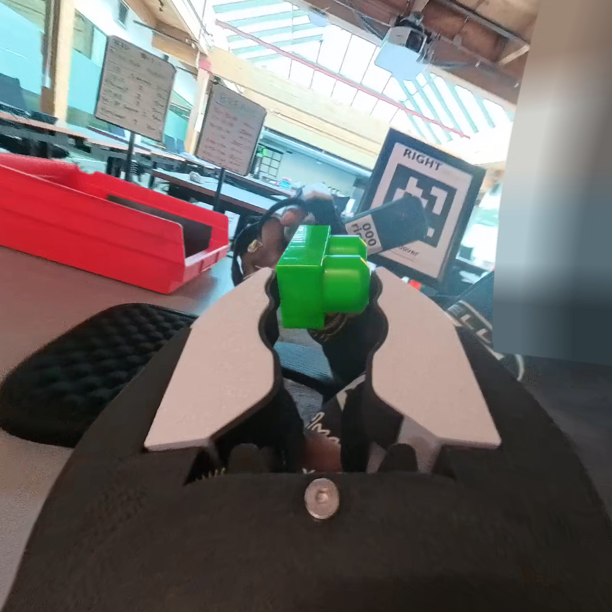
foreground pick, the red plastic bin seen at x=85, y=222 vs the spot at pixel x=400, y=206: The spot at pixel x=400, y=206
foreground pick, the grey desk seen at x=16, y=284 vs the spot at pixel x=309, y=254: The spot at pixel x=309, y=254
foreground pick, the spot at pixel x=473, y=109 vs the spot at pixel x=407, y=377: The spot at pixel x=407, y=377
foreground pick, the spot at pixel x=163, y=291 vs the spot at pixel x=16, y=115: The spot at pixel x=163, y=291
